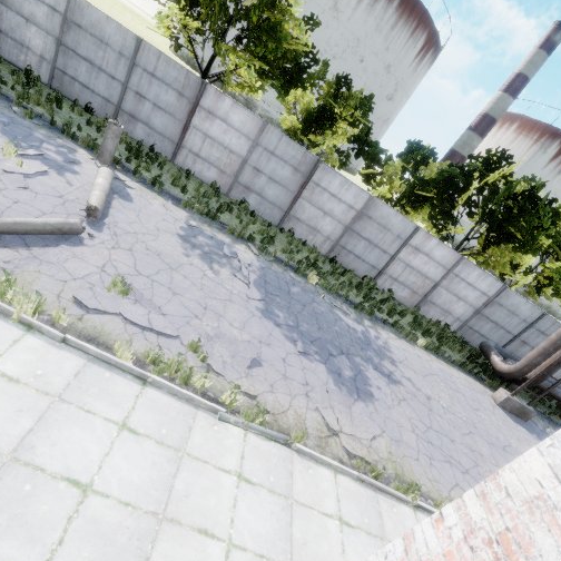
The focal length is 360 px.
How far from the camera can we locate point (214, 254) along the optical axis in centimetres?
1160

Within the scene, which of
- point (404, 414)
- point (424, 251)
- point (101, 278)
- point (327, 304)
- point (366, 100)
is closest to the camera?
point (101, 278)

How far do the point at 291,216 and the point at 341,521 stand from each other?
13.8 m

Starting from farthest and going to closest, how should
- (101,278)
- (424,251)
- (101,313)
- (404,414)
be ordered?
(424,251) > (404,414) > (101,278) > (101,313)

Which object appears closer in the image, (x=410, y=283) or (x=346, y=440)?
(x=346, y=440)

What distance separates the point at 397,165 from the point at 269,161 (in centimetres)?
987

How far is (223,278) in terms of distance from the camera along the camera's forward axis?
34.7 ft

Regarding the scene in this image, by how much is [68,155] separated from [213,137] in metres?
6.67

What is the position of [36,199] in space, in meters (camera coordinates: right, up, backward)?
(-5.89, 1.91, -8.58)

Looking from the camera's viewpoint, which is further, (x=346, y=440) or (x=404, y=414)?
(x=404, y=414)

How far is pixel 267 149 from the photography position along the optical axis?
16.5m

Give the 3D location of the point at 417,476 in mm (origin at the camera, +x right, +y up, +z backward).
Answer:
(3197, -4596, -8073)

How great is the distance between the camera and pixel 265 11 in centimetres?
1492

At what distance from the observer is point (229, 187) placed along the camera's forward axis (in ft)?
56.5

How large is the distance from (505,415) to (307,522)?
42.0 feet

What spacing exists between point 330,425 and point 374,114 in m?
84.4

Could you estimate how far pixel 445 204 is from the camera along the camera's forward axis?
816 inches

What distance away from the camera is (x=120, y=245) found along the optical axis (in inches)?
355

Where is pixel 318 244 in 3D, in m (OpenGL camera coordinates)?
(1.92, 1.76, -18.25)

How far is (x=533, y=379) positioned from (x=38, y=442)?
56.1 feet

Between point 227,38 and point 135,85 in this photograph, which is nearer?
point 135,85

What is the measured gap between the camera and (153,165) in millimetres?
15210

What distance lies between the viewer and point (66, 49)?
15110mm
